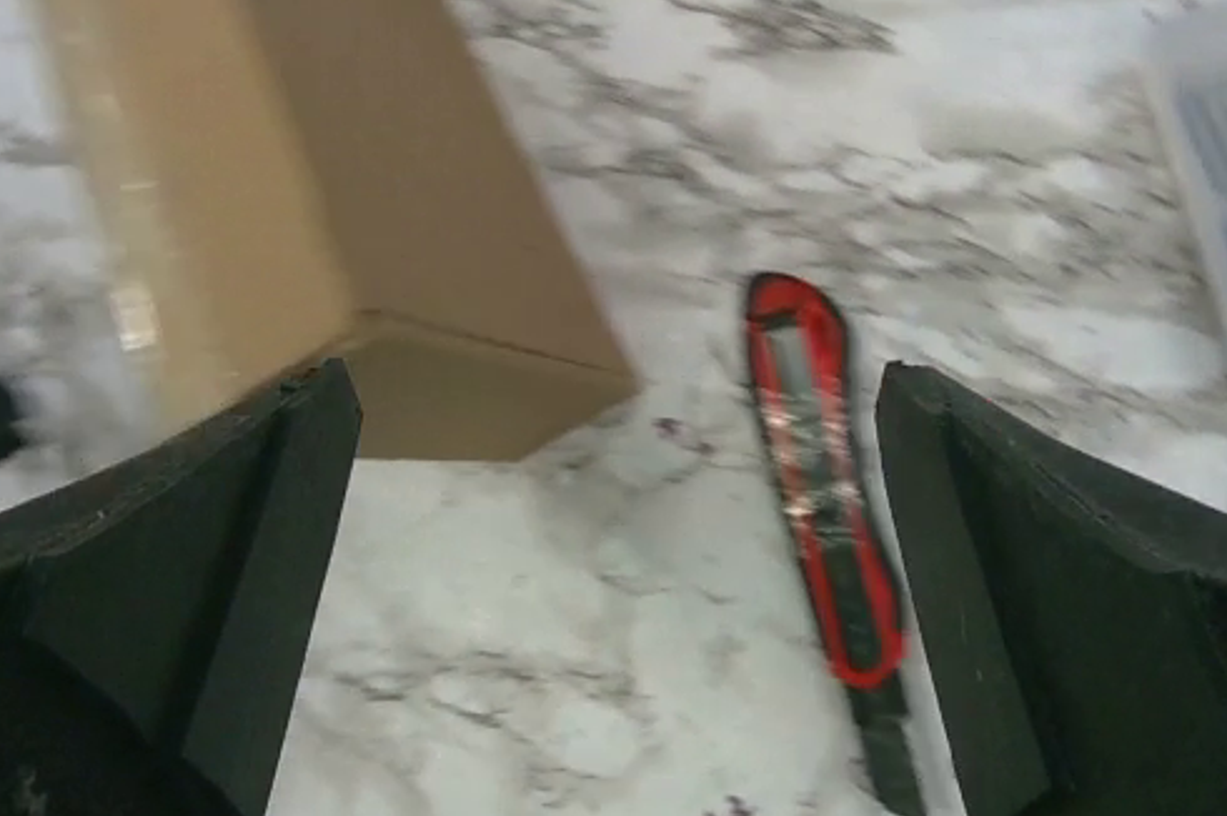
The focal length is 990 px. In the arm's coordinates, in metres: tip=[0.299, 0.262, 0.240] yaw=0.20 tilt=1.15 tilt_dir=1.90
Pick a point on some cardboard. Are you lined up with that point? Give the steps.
Cardboard: at (316, 188)
Spot straight below the gripper: (817, 468)
Offset right in the picture ≈ -0.089 m
Offset up in the picture ≈ 0.059 m
Picture right, in the arm's axes = (cos(yaw), sin(yaw)) = (cos(0.20), sin(0.20)) = (0.980, 0.199)
Picture up, in the arm's axes = (-sin(yaw), cos(yaw)) = (-0.199, 0.980)
Move = offset right * picture right + offset up * picture up = -0.089 * (0.980, 0.199) + 0.059 * (-0.199, 0.980) = (-0.099, 0.040) m
Goal = tip + move = (0.299, 0.262) + (-0.099, 0.040) = (0.200, 0.302) m
Length of the move = sqrt((-0.099)^2 + 0.040^2) = 0.107 m
Lined up (within 0.02 m)? 0.107 >= 0.02, so no
